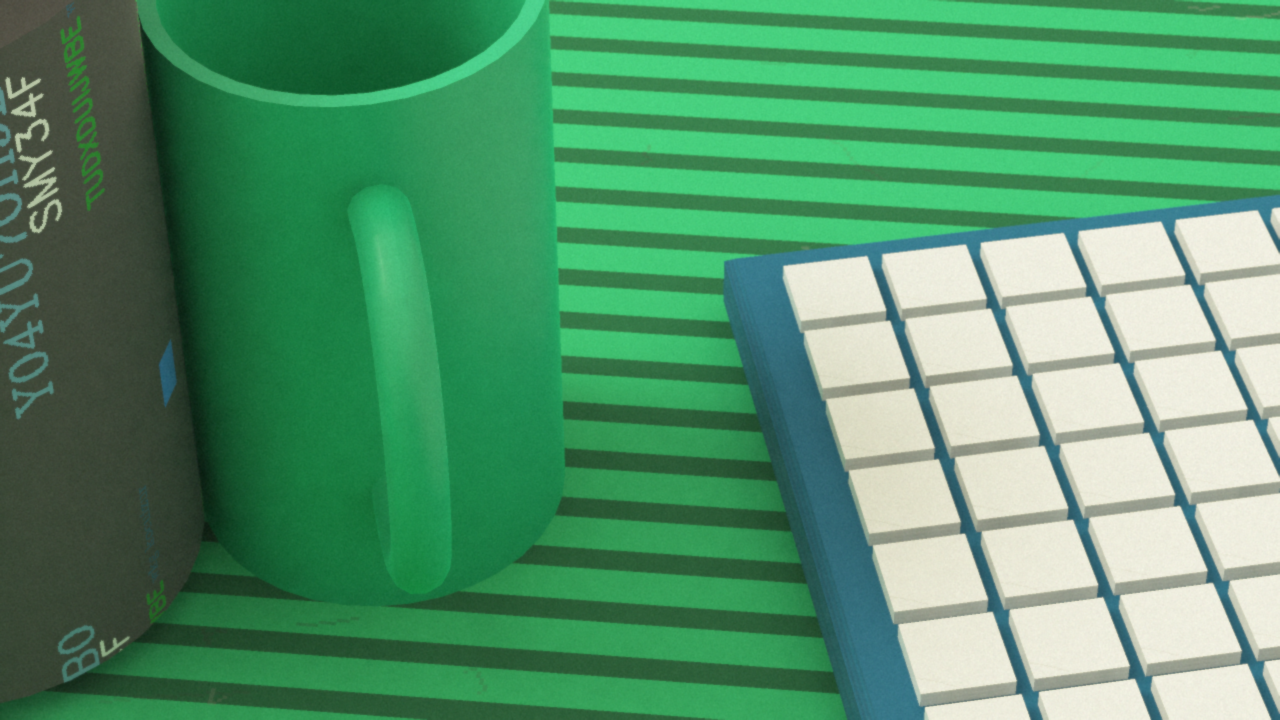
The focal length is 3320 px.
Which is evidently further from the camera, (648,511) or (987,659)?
(648,511)

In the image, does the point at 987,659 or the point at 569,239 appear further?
the point at 569,239

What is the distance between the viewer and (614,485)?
1.975ft

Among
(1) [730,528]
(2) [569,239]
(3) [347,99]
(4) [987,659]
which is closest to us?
(3) [347,99]

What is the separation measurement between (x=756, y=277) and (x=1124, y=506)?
9.0 cm

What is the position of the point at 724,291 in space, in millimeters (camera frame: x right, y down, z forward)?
(16, -13, 635)

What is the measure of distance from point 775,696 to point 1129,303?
0.353ft

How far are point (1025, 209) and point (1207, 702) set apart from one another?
0.151 m

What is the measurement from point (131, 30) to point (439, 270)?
6.3 centimetres

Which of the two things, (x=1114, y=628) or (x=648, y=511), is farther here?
(x=648, y=511)

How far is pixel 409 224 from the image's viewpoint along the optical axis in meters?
0.511

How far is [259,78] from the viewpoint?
57.5 centimetres

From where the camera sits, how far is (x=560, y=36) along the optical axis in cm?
70.7

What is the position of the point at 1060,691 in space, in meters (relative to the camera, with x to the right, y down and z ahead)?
(0.068, 0.054, 0.539)

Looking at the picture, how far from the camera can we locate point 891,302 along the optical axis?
0.618 m

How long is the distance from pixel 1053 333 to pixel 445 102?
145mm

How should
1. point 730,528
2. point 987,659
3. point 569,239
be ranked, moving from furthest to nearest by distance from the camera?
point 569,239, point 730,528, point 987,659

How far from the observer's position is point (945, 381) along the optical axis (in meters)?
0.600

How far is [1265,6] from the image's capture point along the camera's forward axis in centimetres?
71.3

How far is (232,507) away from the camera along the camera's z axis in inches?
22.78

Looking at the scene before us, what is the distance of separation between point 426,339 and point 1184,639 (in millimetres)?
139

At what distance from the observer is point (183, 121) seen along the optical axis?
20.62 inches

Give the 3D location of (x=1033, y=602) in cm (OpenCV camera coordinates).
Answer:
(6.6, 4.1, 55.8)
